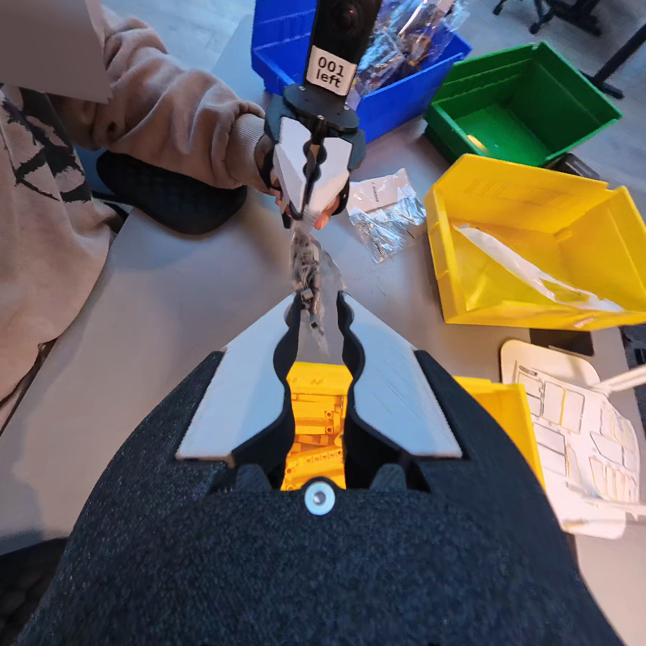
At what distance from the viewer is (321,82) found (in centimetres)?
25.0

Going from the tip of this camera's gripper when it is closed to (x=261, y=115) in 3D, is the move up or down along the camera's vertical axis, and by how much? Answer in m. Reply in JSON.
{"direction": "up", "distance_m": 0.232}

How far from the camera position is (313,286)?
16.5 centimetres

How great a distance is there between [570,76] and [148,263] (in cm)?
79.6

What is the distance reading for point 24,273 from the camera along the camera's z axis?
23.0 centimetres

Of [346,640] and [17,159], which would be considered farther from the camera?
[17,159]

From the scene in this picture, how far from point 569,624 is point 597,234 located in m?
0.59

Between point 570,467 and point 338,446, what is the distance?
29.1 centimetres

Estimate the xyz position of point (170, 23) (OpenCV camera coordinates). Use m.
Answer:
(-0.822, -1.610, 1.457)

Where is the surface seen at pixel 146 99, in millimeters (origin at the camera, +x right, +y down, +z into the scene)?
(-196, -248, 300)

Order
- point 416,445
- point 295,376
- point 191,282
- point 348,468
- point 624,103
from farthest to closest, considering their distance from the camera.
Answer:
point 624,103 > point 191,282 > point 348,468 > point 295,376 > point 416,445

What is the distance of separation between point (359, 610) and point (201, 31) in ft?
7.50

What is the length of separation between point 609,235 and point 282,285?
1.658 feet

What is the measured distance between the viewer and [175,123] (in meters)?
0.30

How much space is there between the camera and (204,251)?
34.1 cm

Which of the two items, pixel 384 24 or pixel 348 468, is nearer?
pixel 348 468

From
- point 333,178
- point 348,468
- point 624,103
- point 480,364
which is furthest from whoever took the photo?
point 624,103

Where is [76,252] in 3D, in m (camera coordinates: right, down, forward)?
(-0.245, -0.070, 0.269)

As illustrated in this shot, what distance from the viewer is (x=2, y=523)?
0.22 m

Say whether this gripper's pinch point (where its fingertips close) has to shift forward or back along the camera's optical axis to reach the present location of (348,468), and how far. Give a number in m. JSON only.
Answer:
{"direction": "forward", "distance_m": 0.129}

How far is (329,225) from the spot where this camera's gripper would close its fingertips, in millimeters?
275

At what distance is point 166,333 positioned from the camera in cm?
29.9

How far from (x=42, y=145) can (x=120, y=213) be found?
4.09 inches

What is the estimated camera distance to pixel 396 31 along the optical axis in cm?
42.4

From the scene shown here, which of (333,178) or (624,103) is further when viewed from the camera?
(624,103)

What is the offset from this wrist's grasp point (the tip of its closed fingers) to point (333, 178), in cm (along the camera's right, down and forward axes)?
(0.8, -9.7, 5.6)

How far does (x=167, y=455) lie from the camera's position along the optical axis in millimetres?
62
